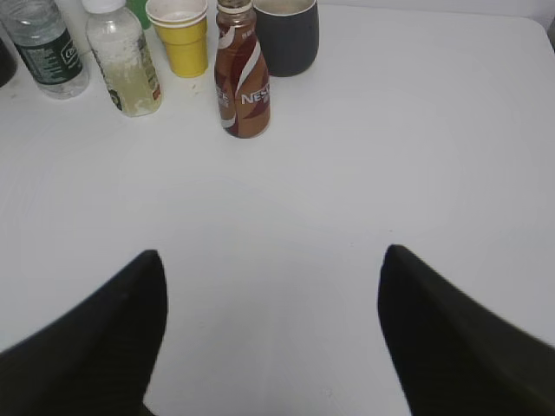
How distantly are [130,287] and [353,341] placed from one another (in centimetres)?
27.2

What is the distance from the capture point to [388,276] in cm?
11.1

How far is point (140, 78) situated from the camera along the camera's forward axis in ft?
1.487

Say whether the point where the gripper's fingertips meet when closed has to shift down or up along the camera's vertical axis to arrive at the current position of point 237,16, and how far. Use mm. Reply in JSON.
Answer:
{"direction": "up", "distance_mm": 176}

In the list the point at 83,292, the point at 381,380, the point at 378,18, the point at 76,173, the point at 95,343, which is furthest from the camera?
the point at 378,18

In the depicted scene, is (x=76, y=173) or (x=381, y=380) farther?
(x=76, y=173)

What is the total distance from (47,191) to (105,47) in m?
0.153

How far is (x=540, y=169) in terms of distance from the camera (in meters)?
0.436

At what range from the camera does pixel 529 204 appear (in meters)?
0.411

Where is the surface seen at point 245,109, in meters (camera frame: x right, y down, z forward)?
(-0.034, -0.084, 0.432)

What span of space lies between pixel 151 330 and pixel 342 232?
30.0cm

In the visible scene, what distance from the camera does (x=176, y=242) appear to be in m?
0.389

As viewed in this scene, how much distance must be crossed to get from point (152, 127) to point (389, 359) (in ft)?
1.109

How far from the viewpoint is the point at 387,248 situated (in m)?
0.383

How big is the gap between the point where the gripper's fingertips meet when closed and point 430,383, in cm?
4.8

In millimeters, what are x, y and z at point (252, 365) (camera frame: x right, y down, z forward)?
(-20, 132, 325)

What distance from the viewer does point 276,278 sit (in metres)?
0.367

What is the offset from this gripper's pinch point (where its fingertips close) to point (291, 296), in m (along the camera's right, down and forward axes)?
(0.011, 0.062, 0.235)

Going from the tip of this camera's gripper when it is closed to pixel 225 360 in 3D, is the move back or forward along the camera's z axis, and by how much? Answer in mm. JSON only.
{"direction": "forward", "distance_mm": 206}

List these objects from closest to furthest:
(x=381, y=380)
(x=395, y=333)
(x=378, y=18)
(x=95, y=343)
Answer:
(x=95, y=343), (x=395, y=333), (x=381, y=380), (x=378, y=18)

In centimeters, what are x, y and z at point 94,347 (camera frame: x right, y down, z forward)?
(-3.4, 2.8, 7.8)

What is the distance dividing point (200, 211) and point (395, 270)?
1.054 feet

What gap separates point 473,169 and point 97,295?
1.378 ft

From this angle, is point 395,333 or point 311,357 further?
point 311,357

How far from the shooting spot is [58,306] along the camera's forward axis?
0.354 m

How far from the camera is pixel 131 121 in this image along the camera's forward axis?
0.484 metres

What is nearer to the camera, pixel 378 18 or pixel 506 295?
pixel 506 295
